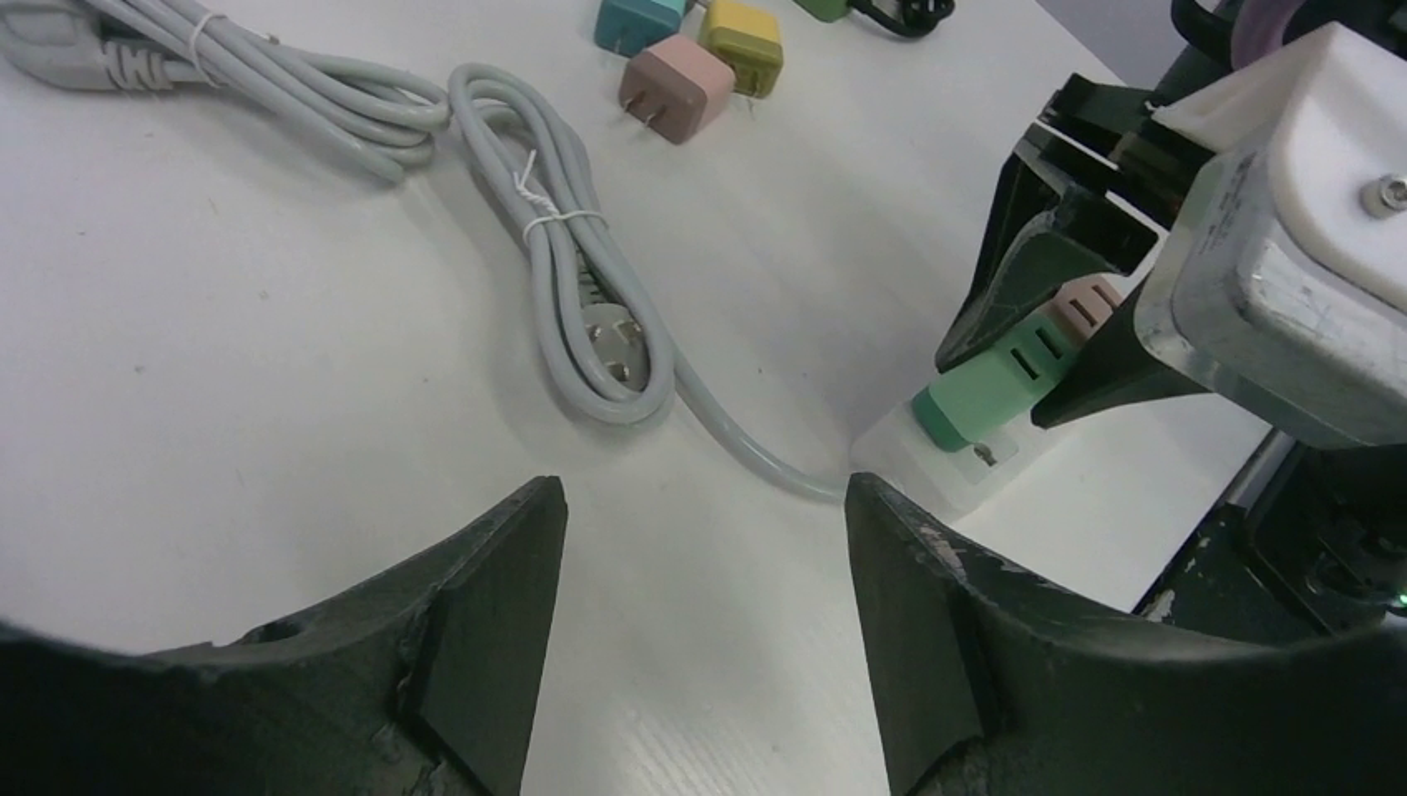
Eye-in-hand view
Operator: Suppose the yellow plug at [740, 37] is moved to where the green plug at [999, 382] now sits. Which way does it go in the image, left or right?
Robot: Right
Operator: If you rotated this photo by 180 degrees, would the green plug at [999, 382] be the higher of the two, compared with the yellow plug at [740, 37]?
Robot: Yes
Operator: Which way should the green plug at [999, 382] slide to get closer to the centre of the photo, right or left?
Robot: Left
Operator: Making a collage where they overlap and the real depth order is kept, which of the yellow plug at [740, 37] or the green plug at [999, 382] goes behind?
Robot: The yellow plug
Operator: If you index the photo as a matrix with rows counted from the top, does the green plug at [999, 382] sit in an earlier row than the yellow plug at [740, 37]?
Robot: No
